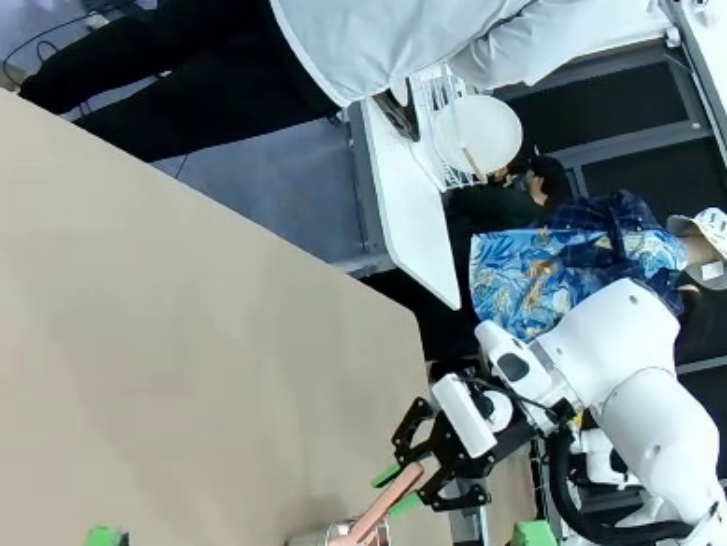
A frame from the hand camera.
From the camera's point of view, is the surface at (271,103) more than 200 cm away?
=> No
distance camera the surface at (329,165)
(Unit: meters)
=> The surface at (329,165) sits about 3.495 m away.
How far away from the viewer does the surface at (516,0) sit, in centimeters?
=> About 101.9 cm from the camera.
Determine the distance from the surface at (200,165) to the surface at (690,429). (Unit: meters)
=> I get 1.949 m.
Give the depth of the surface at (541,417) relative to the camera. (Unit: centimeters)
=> About 63.1 cm.
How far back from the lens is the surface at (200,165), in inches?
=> Close to 89.1 in.
